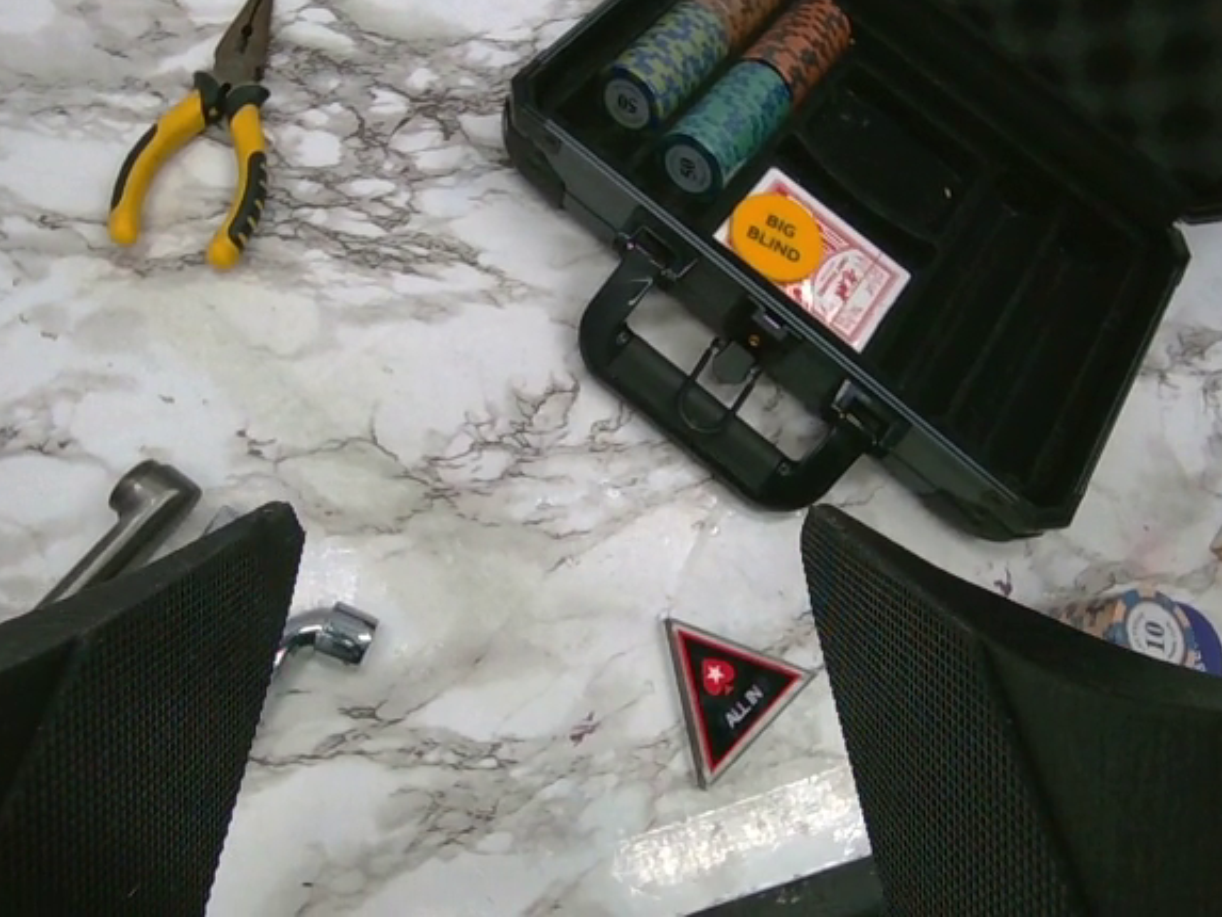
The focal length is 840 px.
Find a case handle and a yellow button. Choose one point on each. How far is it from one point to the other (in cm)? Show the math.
Case handle: at (662, 393), depth ≈ 37.7 cm
Yellow button: at (777, 235), depth ≈ 40.8 cm
Offset in the image plane ≈ 9.8 cm
Depth offset = 40.8 − 37.7 = 3.1 cm
Distance = √(offset in the image plane² + depth offset²) = √(9.8² + 3.1²) = 10.3 cm
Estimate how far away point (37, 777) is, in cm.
7.9
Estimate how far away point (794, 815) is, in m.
0.347
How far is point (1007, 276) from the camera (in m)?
0.452
